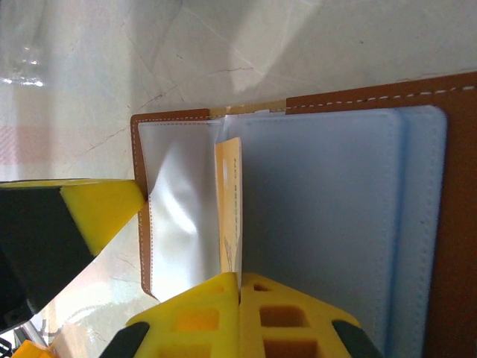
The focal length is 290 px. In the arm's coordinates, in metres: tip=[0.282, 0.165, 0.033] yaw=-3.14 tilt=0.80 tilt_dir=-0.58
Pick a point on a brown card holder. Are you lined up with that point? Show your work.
Brown card holder: pixel (451, 332)
Where the gripper would land, going straight down: (271, 274)
Offset right in the picture ≈ 0.053 m
Offset up in the picture ≈ -0.003 m
Picture right, in the arm's axes = (cos(yaw), sin(yaw)) = (cos(-3.14), sin(-3.14)) = (-1.000, -0.002)
Picture up, in the arm's axes = (-sin(yaw), cos(yaw)) = (0.002, -1.000)
Move = offset right · picture right + offset up · picture up = 0.053 · (-1.000, -0.002) + (-0.003) · (0.002, -1.000) = (-0.053, 0.003) m
Target = tip + move = (0.282, 0.165) + (-0.053, 0.003) = (0.229, 0.168) m
Length of the move = √((-0.053)² + 0.003²) = 0.053 m
Lined up (within 0.02 m)? 0.053 ≥ 0.02, so no
